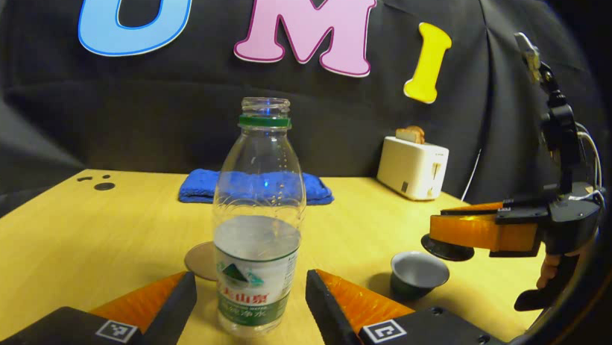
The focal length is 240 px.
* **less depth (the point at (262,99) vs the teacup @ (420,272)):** The point at (262,99)
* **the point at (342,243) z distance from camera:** 14.7in
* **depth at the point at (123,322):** 2.5in
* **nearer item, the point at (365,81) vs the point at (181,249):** The point at (181,249)
